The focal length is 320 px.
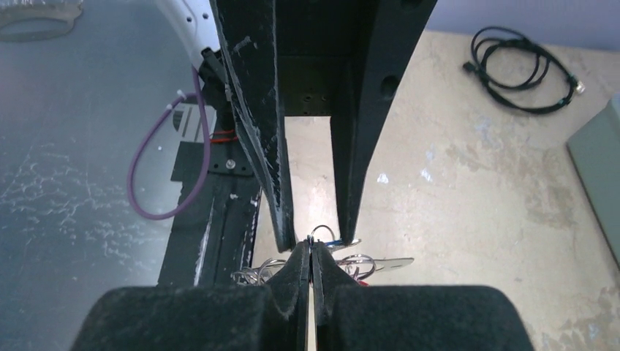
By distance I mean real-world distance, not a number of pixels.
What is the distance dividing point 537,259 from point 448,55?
1.273ft

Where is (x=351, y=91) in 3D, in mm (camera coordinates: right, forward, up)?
(16, 146, 41)

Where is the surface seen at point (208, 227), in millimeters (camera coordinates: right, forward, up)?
(-145, 428, -65)

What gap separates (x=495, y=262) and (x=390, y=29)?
0.438 m

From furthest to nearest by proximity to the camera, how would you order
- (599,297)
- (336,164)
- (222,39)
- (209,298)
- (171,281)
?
(599,297), (171,281), (336,164), (222,39), (209,298)

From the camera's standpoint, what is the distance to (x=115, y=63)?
1.719 feet

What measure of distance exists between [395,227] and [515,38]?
489 millimetres

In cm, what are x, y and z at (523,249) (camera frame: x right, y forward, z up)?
(30.3, 45.9, -10.2)

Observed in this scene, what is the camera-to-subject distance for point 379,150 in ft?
1.659

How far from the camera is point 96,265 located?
1.300 ft

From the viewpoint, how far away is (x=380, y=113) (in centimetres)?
13.6

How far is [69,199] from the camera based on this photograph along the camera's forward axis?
42.6 cm

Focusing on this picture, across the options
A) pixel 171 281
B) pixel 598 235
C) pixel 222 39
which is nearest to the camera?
pixel 222 39

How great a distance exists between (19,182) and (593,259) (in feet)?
2.701

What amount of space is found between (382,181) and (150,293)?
46.2 centimetres

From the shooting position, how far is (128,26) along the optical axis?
0.558 metres

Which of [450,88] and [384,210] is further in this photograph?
[450,88]

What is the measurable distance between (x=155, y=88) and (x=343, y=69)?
459 mm

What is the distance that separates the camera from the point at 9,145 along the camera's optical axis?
17.78 inches

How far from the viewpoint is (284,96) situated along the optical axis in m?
0.170

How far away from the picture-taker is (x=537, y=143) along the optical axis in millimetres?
538

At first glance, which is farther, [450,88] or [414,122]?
[450,88]

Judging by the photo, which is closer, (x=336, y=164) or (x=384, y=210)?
(x=336, y=164)
